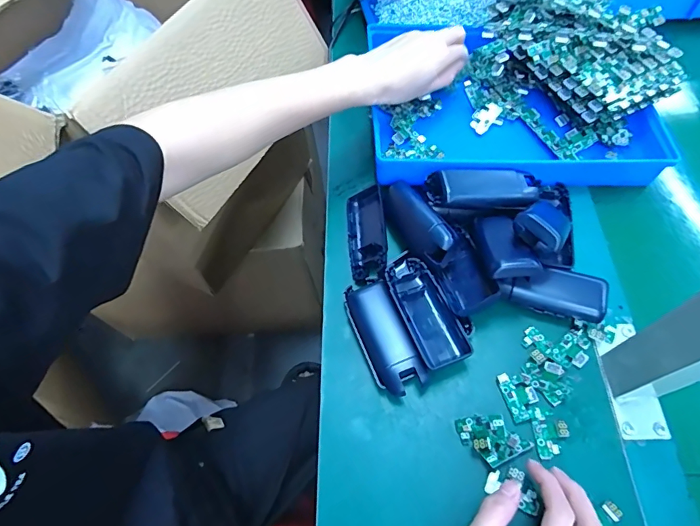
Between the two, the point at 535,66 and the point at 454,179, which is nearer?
the point at 454,179

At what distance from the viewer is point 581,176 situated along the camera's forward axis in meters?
0.473

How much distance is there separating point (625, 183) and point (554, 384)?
257mm

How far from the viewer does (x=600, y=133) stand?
0.501 metres

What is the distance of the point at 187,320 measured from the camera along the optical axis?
47.69 inches

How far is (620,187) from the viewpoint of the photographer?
0.484 metres

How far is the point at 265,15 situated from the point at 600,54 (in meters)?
0.403

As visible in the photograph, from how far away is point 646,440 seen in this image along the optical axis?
0.356 meters

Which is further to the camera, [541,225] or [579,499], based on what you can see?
[541,225]

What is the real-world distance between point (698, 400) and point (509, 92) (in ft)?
1.253

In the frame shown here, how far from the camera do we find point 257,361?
121.0 centimetres

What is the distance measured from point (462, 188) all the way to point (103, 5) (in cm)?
77.1

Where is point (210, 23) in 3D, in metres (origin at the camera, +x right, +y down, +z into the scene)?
(-0.163, -0.281, 0.512)

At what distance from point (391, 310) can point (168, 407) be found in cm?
90.5

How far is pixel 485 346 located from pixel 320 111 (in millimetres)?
272

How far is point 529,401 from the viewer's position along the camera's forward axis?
0.370 m

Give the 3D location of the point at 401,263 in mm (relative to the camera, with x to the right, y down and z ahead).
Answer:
(52, 0, 442)

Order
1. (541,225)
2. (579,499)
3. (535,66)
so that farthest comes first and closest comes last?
(535,66) > (541,225) > (579,499)

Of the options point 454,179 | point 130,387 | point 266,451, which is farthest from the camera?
point 130,387

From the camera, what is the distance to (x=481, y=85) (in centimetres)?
54.1

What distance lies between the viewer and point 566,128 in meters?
0.511

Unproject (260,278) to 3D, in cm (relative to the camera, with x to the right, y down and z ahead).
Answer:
(-24.9, 4.2, 121.0)

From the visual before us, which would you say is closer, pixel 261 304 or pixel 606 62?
pixel 606 62
